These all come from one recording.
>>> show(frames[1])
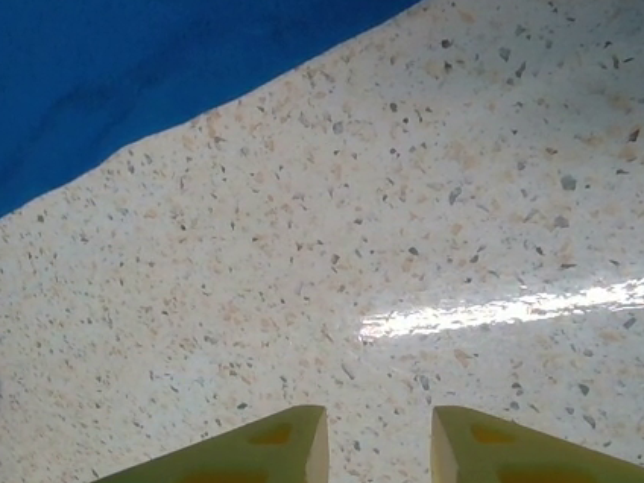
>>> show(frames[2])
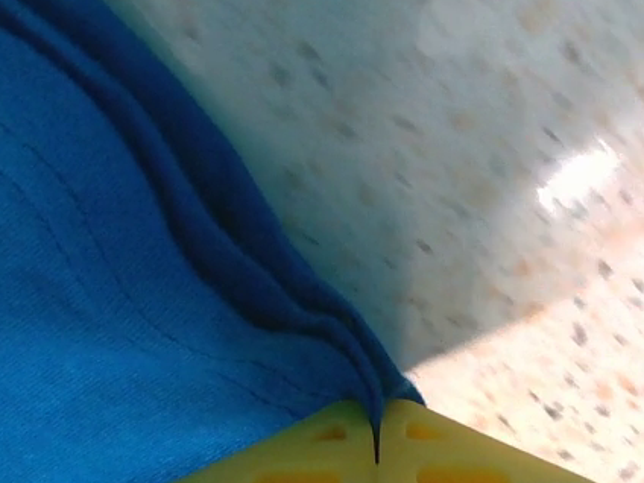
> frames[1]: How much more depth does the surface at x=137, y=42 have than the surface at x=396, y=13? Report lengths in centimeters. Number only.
4.0
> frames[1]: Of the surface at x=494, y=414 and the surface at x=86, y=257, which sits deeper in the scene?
surface at x=86, y=257
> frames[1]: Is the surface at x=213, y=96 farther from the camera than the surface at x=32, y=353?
nope
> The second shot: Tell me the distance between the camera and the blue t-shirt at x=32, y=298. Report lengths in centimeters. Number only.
9.2
